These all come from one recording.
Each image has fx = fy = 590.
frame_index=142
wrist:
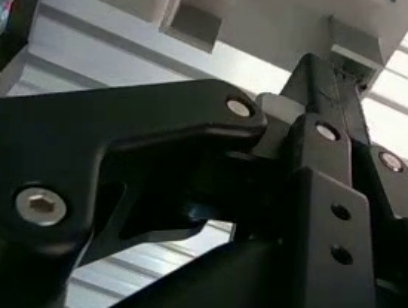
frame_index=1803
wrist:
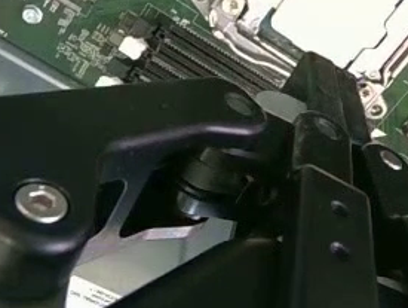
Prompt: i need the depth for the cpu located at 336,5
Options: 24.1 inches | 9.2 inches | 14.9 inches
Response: 9.2 inches

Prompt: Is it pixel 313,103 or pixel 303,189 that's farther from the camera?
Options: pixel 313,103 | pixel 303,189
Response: pixel 313,103

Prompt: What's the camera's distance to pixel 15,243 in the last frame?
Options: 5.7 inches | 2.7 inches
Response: 2.7 inches

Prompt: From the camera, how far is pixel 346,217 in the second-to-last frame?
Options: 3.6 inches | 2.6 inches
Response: 3.6 inches

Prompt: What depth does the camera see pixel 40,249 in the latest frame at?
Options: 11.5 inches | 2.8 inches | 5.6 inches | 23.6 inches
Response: 2.8 inches

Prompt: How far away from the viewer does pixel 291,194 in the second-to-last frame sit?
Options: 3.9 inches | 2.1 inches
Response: 3.9 inches

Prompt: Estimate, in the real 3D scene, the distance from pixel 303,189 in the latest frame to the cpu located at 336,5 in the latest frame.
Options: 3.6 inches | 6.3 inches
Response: 6.3 inches

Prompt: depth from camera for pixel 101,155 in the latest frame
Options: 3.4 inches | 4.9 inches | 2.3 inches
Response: 3.4 inches

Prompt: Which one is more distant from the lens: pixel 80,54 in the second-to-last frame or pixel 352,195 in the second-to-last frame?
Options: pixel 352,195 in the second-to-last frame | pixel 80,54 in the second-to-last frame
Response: pixel 80,54 in the second-to-last frame

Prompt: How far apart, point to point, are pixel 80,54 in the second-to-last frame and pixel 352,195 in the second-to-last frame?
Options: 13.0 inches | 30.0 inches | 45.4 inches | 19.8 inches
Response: 13.0 inches

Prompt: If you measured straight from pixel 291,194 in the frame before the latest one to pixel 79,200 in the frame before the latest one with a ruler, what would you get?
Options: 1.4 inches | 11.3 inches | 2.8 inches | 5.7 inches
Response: 1.4 inches

